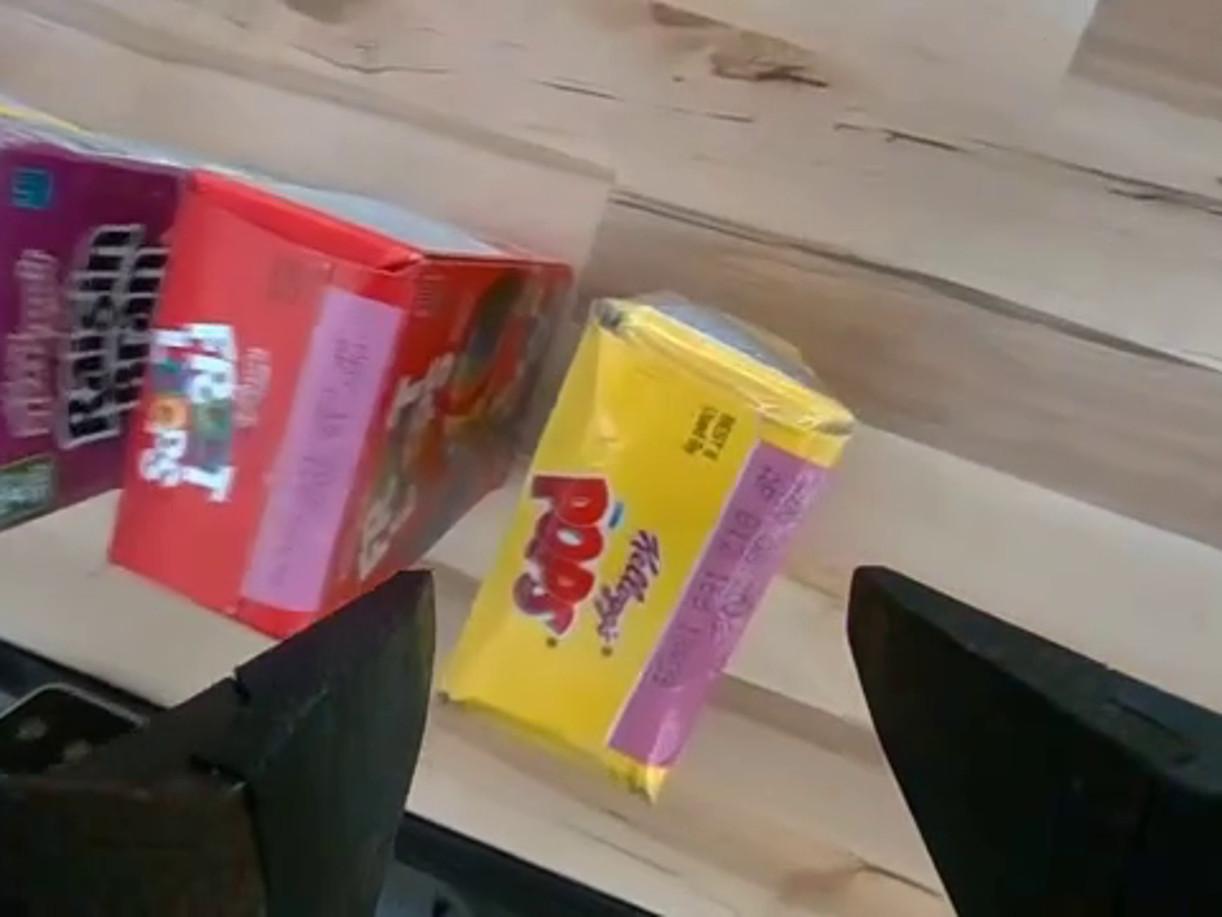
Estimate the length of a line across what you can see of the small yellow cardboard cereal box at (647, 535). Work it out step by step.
True span ≈ 4.1 cm
Edges: (527, 477), (763, 592)
Span in the image = √((763 - 527)² + (592 - 477)²) = 263 px
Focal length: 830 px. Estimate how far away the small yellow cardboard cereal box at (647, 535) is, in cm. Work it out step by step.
Distance = focal length · true span / span in the image = 830 · 4.1 / 263 = 12.9 cm
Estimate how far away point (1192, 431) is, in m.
0.223
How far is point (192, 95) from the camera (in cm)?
24.9
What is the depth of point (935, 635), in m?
0.084
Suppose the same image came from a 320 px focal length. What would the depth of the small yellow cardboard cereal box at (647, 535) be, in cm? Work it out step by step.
Distance = focal length · true span / span in the image = 320 · 4.1 / 263 = 5.0 cm
